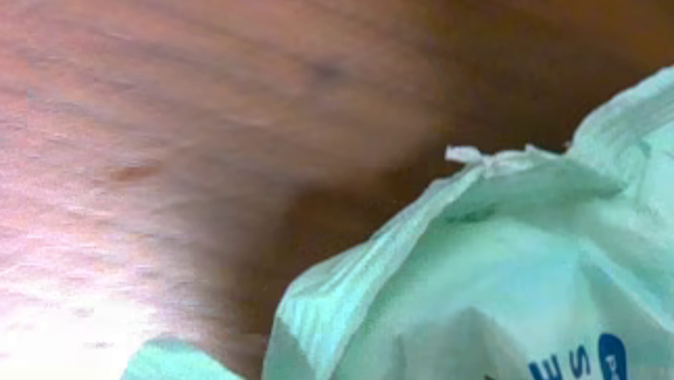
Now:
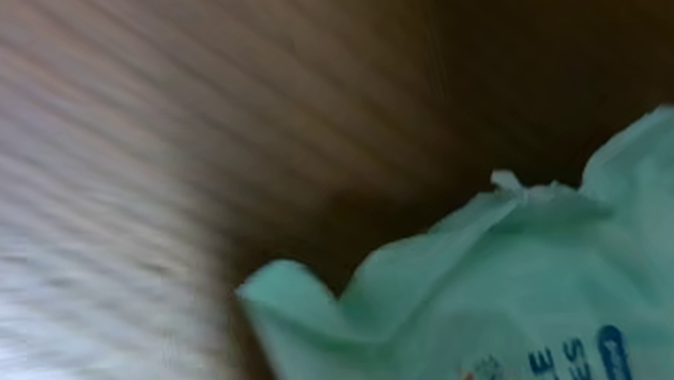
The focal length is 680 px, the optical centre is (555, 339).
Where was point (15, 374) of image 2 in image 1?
out of view
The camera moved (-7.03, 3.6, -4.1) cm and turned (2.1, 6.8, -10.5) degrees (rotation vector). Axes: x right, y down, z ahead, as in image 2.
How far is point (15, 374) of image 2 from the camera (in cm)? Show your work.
In image 1: out of view, so can't triangulate
Depth by eye: about 9.7 cm
